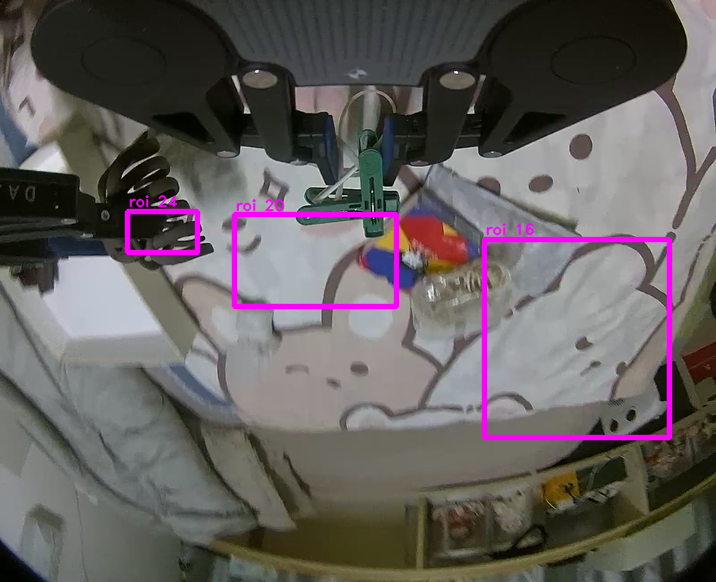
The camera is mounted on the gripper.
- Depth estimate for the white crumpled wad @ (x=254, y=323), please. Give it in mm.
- I'd say 330mm.
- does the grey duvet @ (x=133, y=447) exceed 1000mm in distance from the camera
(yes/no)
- No
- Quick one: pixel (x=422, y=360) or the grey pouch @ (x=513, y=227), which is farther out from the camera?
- Pixel (x=422, y=360) is deeper.
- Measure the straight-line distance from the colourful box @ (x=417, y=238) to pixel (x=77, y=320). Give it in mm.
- Roughly 510mm in a straight line.
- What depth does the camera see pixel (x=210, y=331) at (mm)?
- The camera is 379mm from pixel (x=210, y=331).
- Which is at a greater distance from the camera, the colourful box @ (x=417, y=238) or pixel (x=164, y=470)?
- Pixel (x=164, y=470) is farther.
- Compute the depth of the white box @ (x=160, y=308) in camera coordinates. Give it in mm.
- The camera is 299mm from the white box @ (x=160, y=308).
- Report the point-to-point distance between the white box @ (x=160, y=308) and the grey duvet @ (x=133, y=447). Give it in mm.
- I get 481mm.
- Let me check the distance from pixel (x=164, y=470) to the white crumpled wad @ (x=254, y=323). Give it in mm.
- Best guess: 532mm.
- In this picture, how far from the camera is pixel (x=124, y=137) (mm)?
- 225mm.
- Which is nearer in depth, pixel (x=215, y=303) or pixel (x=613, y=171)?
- Closer: pixel (x=613, y=171)
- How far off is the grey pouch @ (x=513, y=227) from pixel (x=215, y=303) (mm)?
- That's roughly 309mm.
